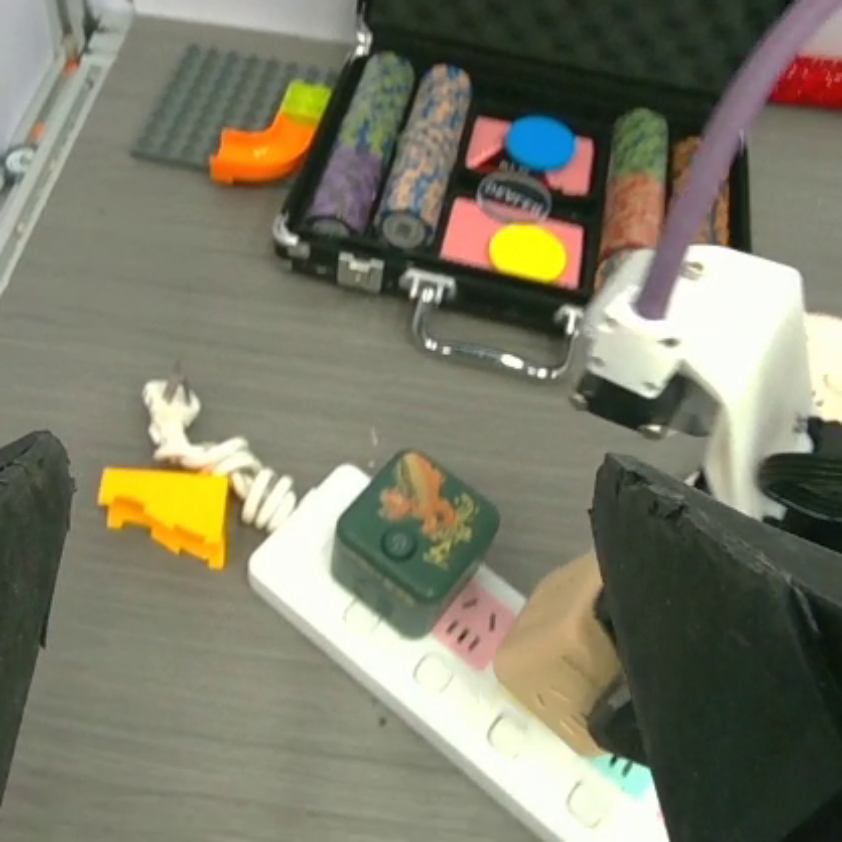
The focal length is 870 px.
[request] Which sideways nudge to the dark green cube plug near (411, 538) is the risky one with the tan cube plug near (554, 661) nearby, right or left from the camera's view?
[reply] right
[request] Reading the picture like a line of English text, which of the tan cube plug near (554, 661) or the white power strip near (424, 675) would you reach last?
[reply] the tan cube plug
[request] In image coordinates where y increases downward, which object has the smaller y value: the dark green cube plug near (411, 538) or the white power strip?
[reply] the dark green cube plug
